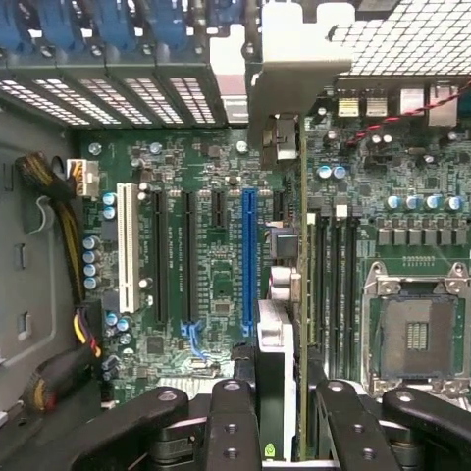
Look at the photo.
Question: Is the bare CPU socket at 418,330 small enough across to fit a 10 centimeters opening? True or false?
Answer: true

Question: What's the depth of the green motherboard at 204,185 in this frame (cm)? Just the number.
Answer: 26.5

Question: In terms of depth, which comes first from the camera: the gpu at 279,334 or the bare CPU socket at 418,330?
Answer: gpu

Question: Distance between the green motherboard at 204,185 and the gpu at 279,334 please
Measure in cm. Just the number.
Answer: 15.8

